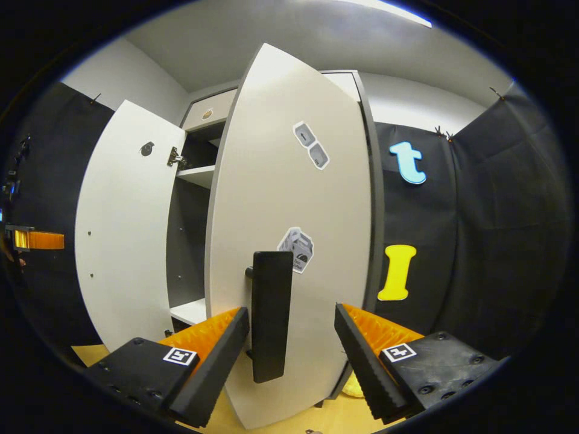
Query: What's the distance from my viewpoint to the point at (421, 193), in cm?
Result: 82.4 cm
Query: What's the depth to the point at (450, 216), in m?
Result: 0.757 m
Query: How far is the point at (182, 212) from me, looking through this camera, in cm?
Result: 51.6 cm
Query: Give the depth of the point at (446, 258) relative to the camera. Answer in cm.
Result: 73.6 cm
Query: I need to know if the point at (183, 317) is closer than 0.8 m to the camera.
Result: yes
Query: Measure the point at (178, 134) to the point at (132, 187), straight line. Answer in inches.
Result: 9.3 in
